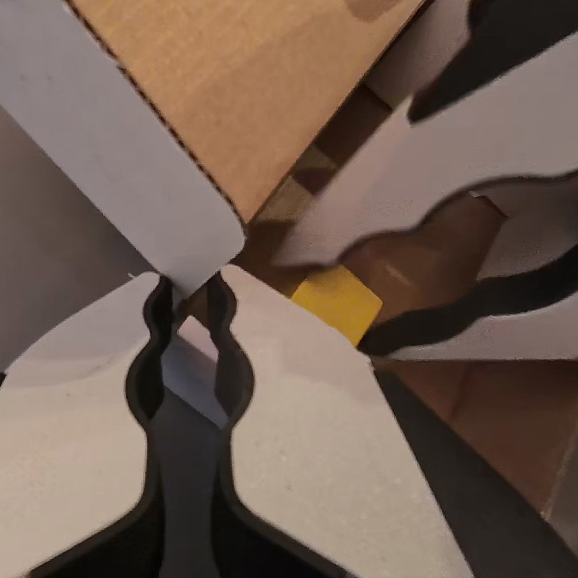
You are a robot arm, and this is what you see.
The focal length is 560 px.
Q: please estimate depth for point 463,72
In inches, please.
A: around 4.7 in
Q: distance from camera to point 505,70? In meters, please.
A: around 0.117 m
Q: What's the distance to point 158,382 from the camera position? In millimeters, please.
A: around 100 mm
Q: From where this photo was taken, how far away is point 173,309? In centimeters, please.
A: around 12.7 cm
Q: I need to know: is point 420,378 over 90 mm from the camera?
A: yep
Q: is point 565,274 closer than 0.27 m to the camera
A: yep
